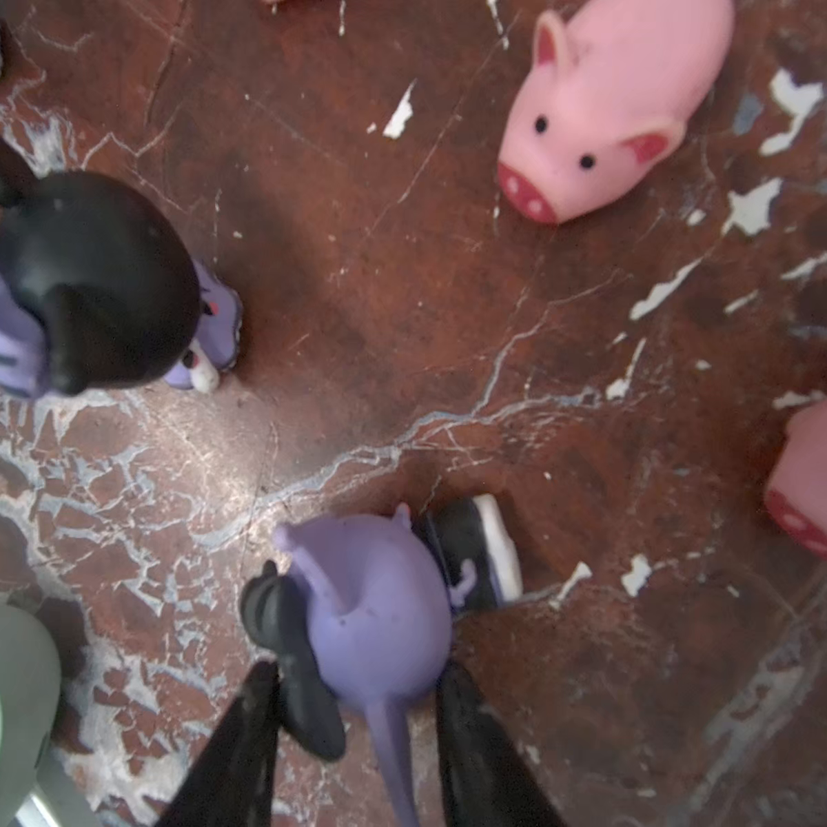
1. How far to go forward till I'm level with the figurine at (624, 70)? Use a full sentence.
The figurine at (624, 70) lies ahead of the gripper tips, along the gripper axis, by 4 cm.
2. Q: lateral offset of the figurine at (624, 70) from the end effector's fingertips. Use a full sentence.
Lining my fingers up with the figurine at (624, 70) takes a sideways move of 5 cm to the right.
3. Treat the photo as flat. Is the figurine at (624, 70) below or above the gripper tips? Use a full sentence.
In the photo, the figurine at (624, 70) is above the gripper tips.
